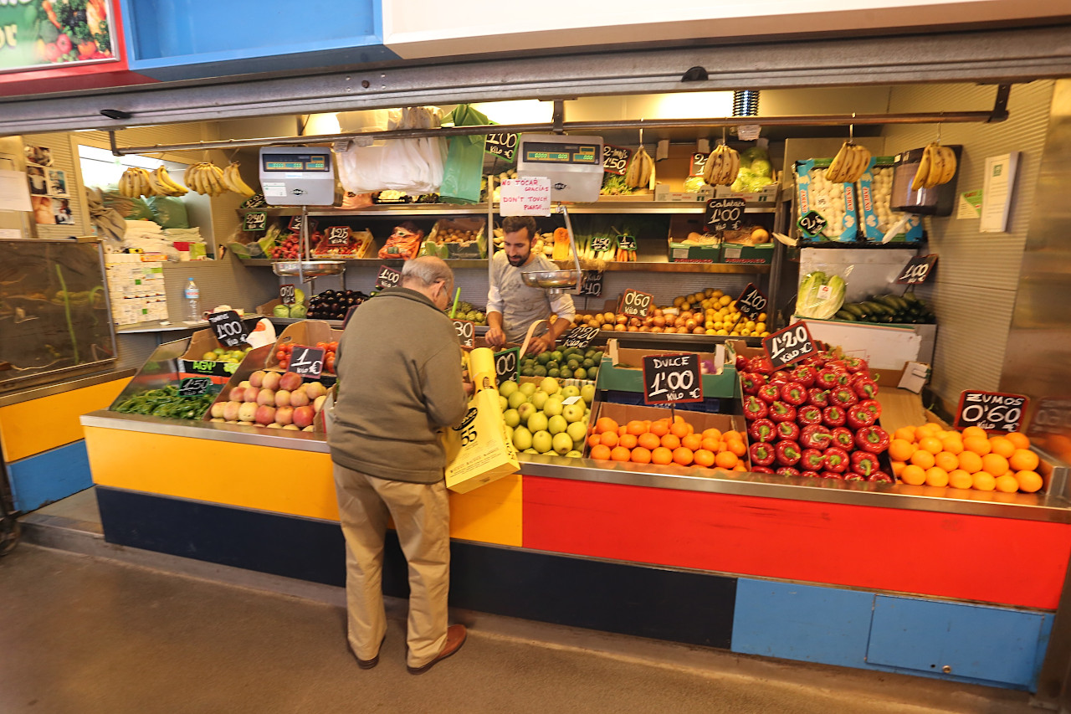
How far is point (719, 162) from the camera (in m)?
3.30
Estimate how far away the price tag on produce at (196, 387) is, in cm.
359.4
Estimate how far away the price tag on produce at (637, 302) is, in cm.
532.8
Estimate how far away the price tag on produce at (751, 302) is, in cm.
505.5
